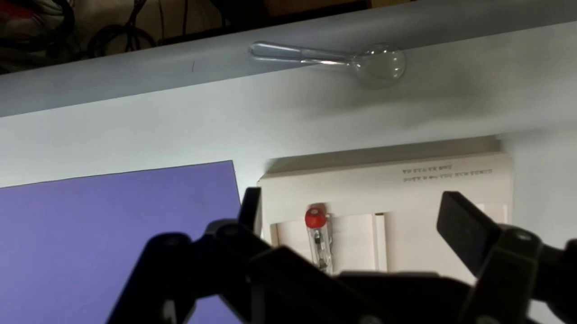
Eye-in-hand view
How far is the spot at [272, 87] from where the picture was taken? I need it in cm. 26.3
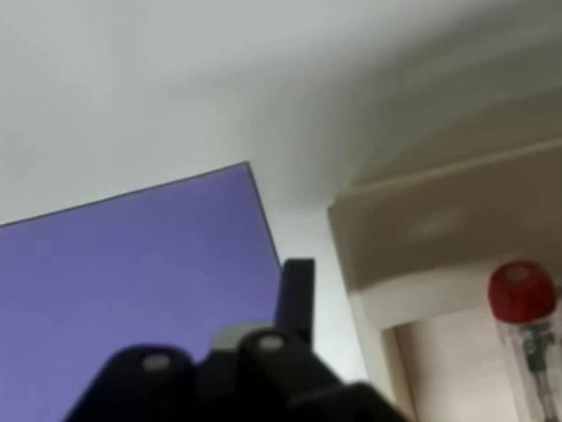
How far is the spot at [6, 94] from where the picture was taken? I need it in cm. 21.2
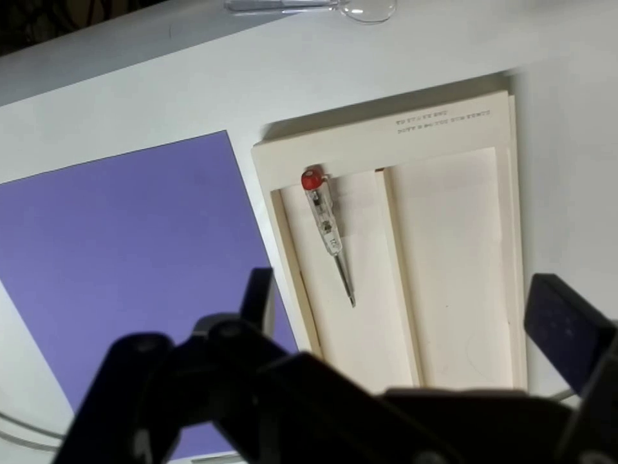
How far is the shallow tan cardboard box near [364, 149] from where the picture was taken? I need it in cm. 34.9
